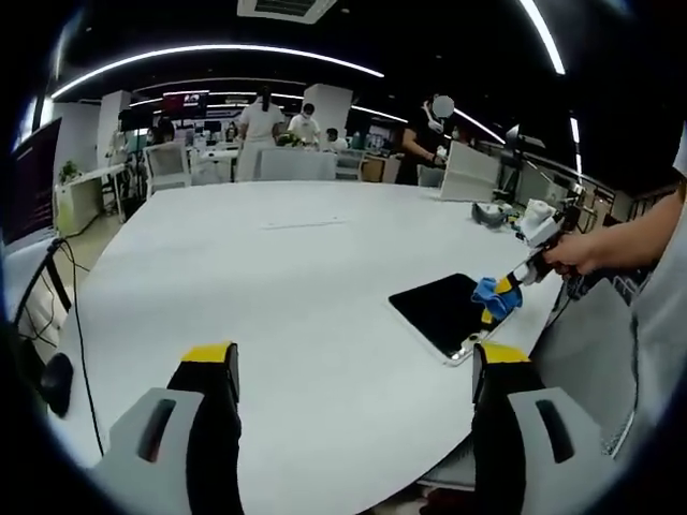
**Question:** Estimate depth: the point at (290, 245).
**Answer:** The camera is 55.1 cm from the point at (290, 245).

**Question:** Depth estimate for the point at (300, 338), please.
**Answer:** 29.2 cm, roughly.

**Question:** please estimate depth for the point at (374, 368)
**Answer:** About 26.1 cm.

